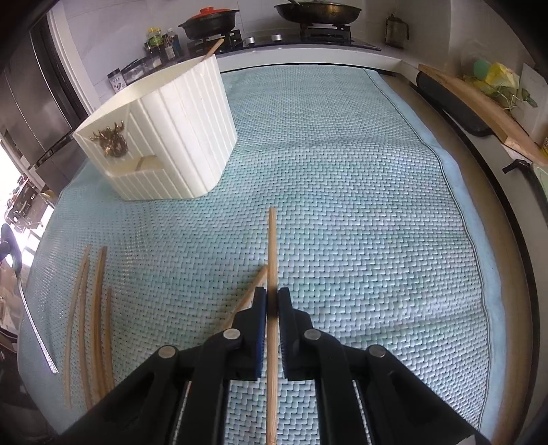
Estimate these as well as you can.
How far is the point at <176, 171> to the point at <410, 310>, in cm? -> 23.4 centimeters.
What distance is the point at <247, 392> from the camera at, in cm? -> 11.8 centimeters.
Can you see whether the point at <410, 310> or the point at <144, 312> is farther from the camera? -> The point at <144, 312>.
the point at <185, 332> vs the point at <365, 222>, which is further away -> The point at <365, 222>.
